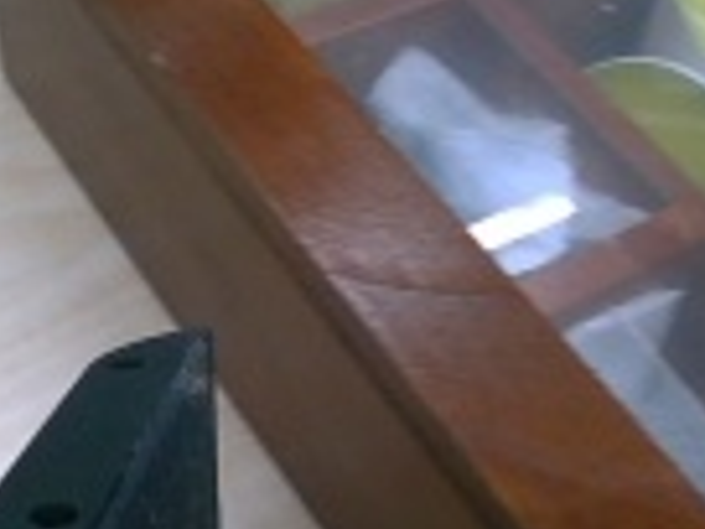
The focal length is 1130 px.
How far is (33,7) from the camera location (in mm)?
218

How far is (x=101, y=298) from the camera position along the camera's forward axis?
0.218 meters

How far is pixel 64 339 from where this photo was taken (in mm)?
211

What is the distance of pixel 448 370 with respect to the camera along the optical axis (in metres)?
0.147

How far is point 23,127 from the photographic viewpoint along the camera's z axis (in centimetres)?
24.4

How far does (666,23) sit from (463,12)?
0.134 ft

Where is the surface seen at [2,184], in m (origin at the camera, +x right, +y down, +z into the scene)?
(-0.070, -0.016, 0.233)

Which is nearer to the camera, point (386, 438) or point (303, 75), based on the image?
point (386, 438)

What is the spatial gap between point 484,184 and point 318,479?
5.5 cm

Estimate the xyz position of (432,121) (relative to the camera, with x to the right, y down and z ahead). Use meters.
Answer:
(0.013, -0.023, 0.188)

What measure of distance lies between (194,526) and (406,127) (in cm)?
10.9

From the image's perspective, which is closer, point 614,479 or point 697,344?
point 614,479

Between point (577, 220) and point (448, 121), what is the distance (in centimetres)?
2.8

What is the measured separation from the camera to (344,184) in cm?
16.5

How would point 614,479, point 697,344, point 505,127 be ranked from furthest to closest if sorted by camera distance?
point 505,127, point 697,344, point 614,479

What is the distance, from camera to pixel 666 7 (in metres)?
0.220

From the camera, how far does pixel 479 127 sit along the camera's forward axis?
0.188 m

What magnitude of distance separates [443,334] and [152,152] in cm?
6.7

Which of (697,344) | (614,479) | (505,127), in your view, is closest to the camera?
(614,479)

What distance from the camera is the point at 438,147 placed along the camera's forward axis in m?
0.184

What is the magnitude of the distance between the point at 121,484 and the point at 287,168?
9.5cm

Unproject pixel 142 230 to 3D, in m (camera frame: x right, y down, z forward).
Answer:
(-0.039, -0.006, 0.212)

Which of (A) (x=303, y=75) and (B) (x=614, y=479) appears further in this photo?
(A) (x=303, y=75)
